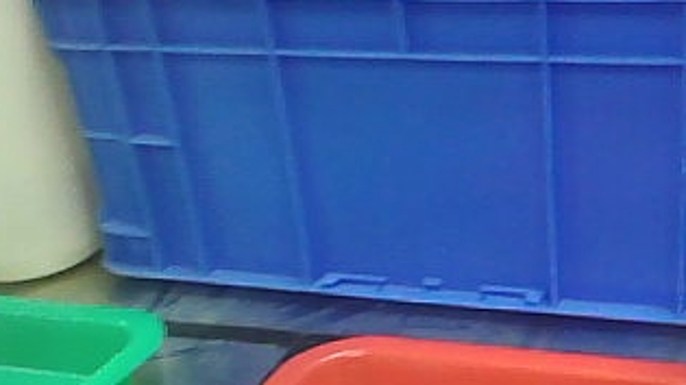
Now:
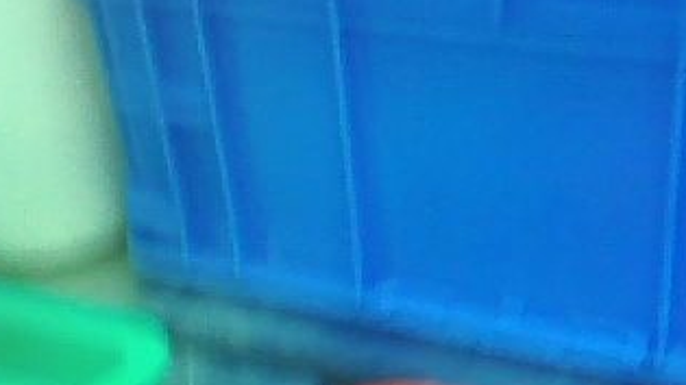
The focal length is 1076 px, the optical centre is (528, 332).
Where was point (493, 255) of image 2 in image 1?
[415, 232]
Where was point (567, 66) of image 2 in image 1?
[459, 77]
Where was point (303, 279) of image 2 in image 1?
[259, 269]
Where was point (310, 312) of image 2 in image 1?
[267, 295]
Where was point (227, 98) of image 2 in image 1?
[186, 125]
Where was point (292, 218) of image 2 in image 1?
[247, 219]
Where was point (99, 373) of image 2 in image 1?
[106, 350]
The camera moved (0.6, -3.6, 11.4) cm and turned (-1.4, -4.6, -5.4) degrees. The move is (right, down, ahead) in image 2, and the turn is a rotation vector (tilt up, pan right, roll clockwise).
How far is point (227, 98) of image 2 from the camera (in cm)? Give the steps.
In image 1: (186, 125)
Lens distortion: small
With the camera's turn undone = (186, 125) rotated by (1.4, 4.6, 5.4) degrees = (299, 75)
Parallax in x = 299 − 227 = 72 px
Pixels from centre = 299 − 528 = -229 px
Depth = (focal length × move right − pixels from centre × move ahead) / parallax = (1076 × 0.6 − (-229) × 11.4) / 72 = (645.6 − (-2610.6)) / 72 = 3256.2 / 72 = 45.2 cm
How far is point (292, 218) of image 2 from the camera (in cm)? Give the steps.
In image 1: (247, 219)
Lens distortion: small
With the camera's turn undone = (247, 219) rotated by (1.4, 4.6, 5.4) degrees = (350, 173)
Parallax in x = 350 − 292 = 58 px
Pixels from centre = 350 − 528 = -178 px
Depth = (focal length × move right − pixels from centre × move ahead) / parallax = (1076 × 0.6 − (-178) × 11.4) / 58 = (645.6 − (-2029.2)) / 58 = 2674.8 / 58 = 46.1 cm
